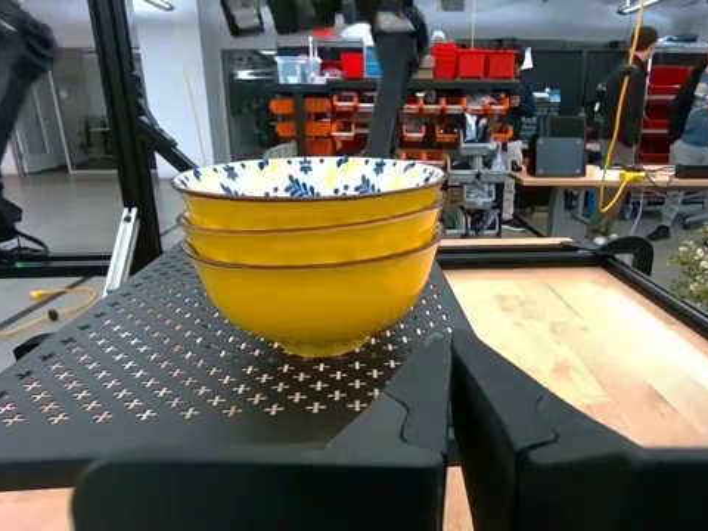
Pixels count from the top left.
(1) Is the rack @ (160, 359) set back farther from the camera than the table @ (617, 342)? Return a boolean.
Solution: False
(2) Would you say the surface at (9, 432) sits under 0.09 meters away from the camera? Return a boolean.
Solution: False
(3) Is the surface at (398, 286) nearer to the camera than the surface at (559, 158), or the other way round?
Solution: The surface at (398, 286)
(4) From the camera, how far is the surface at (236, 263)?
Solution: Around 0.188 meters
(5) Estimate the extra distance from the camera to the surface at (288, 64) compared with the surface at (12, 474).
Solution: Around 3.306 meters
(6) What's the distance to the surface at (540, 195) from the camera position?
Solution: Around 3.179 meters
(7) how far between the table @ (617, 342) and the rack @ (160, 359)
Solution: Around 0.498 meters
